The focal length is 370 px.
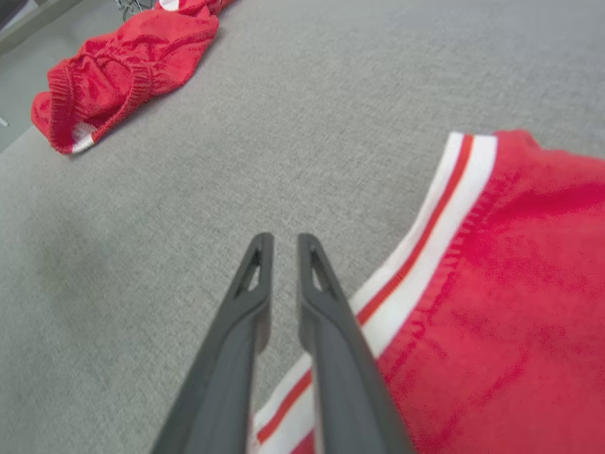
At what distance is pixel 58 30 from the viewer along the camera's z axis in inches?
93.08

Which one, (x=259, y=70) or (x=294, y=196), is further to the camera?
(x=259, y=70)

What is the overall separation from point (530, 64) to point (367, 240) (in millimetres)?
144

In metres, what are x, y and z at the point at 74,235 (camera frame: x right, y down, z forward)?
(-0.157, 0.006, 0.240)

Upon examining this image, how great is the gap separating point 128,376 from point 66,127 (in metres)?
0.23

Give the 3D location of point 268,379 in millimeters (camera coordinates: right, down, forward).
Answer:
(-13, 59, 139)

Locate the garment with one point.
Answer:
(557,294)

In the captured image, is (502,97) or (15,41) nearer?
(502,97)

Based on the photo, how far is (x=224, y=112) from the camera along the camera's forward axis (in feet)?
0.86

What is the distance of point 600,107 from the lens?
17.1 centimetres

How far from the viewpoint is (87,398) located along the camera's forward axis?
6.61 inches

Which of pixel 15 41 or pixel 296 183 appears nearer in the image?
pixel 296 183

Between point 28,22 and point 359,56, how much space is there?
3.13 metres

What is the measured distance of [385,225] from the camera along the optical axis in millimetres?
163

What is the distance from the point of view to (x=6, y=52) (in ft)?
7.85

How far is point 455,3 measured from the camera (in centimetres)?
27.8

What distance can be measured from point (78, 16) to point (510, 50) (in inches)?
121.75

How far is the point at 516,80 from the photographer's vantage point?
0.20m
